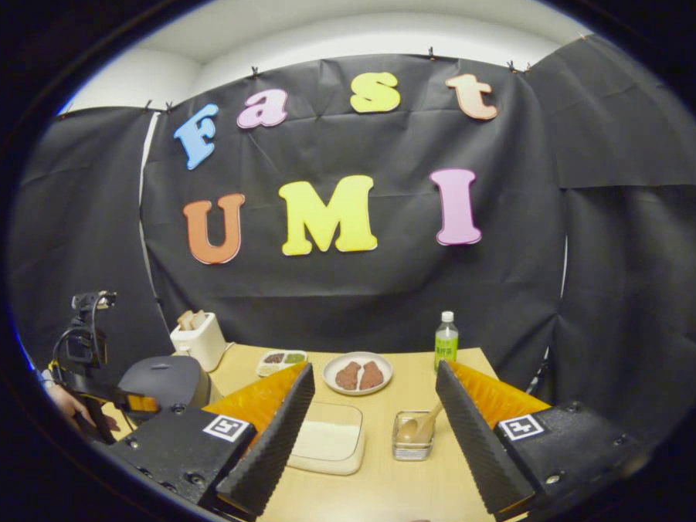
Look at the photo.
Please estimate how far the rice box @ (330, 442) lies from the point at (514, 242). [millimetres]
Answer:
909 mm
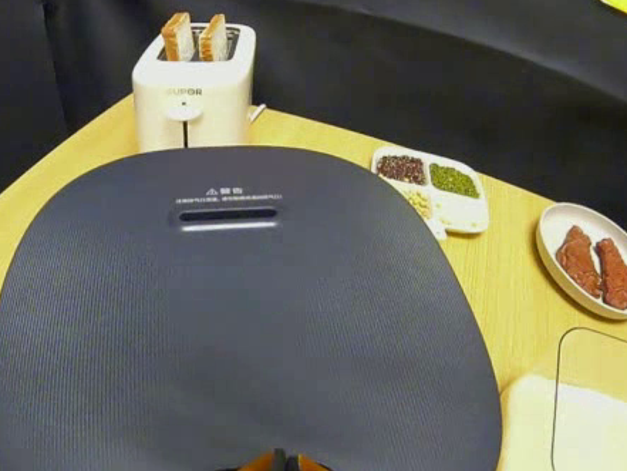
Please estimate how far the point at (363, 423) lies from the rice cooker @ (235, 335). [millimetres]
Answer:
59 mm
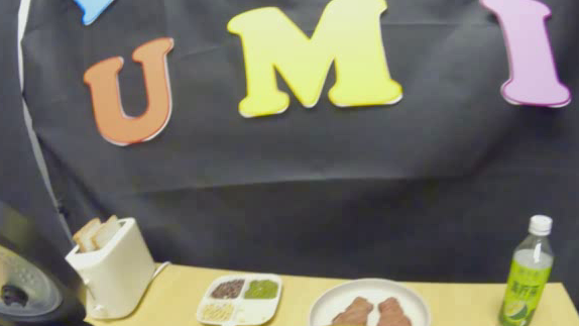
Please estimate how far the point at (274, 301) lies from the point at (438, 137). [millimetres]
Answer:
500 mm
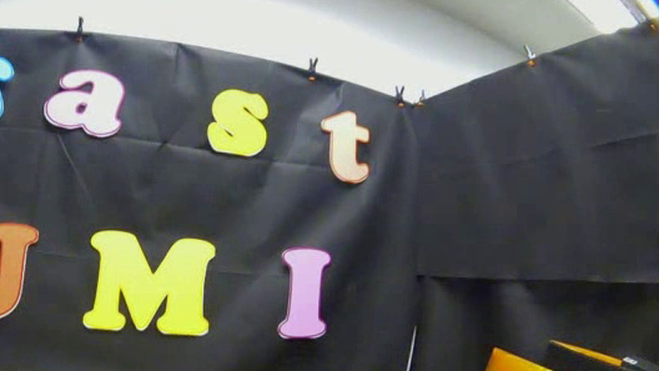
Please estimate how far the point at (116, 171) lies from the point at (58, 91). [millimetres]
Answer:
325 mm
